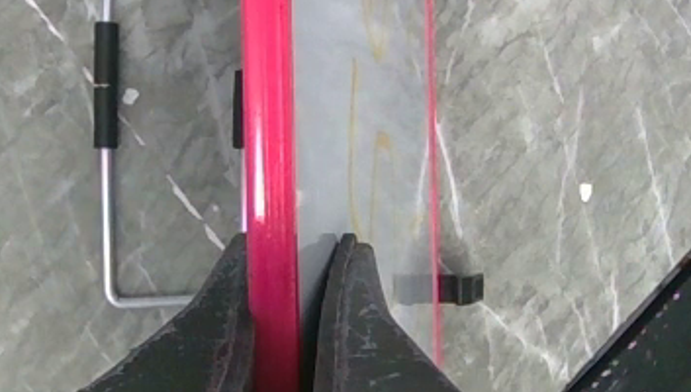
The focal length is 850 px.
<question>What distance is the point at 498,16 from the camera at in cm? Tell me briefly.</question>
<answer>Depth: 43.3 cm.</answer>
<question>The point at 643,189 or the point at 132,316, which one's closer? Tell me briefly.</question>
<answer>the point at 132,316</answer>
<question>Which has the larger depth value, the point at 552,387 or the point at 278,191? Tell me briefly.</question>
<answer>The point at 552,387 is further.</answer>
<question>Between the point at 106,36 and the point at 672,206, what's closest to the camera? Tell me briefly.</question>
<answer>Pretty sure it's the point at 106,36.</answer>
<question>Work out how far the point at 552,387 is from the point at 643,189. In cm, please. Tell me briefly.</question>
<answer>Just about 12.1 cm.</answer>
